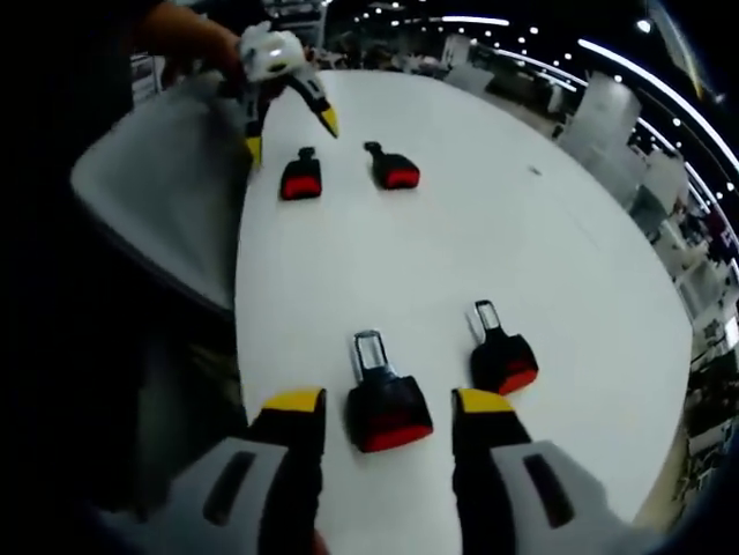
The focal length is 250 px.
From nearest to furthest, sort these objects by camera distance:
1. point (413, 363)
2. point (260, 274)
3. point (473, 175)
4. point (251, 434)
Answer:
point (251, 434) < point (413, 363) < point (260, 274) < point (473, 175)

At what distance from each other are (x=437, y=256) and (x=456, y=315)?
2.70 inches

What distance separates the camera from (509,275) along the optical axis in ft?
0.809

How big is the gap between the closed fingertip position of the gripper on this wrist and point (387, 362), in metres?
0.047

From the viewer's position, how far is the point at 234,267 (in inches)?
8.93

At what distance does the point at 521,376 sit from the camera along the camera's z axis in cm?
15.0

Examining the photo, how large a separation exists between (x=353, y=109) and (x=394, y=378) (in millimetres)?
652

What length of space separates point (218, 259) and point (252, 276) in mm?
46

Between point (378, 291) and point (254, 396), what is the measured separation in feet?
0.437

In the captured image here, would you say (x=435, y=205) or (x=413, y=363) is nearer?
(x=413, y=363)

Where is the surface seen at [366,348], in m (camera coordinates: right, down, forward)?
(-0.008, 0.049, 0.182)

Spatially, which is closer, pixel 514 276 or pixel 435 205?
pixel 514 276

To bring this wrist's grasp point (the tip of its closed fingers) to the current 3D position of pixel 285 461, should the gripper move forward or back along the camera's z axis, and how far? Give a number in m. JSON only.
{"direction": "back", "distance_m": 0.072}

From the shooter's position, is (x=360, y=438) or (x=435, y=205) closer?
(x=360, y=438)

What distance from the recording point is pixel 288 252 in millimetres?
225

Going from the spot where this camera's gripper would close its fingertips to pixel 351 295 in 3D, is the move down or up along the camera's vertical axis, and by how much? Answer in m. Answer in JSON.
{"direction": "up", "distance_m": 0.052}

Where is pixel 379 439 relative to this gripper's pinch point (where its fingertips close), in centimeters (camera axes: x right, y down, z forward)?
(-0.3, 3.2, 0.0)

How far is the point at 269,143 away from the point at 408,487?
0.513 meters

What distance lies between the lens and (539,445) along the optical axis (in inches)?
1.92

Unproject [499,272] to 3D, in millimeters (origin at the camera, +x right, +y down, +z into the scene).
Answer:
(135, -13, 247)

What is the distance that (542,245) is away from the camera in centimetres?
29.2

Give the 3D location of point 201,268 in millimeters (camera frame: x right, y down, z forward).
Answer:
(-154, -13, 174)

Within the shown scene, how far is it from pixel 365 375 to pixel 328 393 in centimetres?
3.1

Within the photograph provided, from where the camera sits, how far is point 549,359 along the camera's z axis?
192 millimetres

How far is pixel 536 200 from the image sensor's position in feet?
1.217

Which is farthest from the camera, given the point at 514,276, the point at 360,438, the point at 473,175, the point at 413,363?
the point at 473,175

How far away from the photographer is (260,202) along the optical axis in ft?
0.868
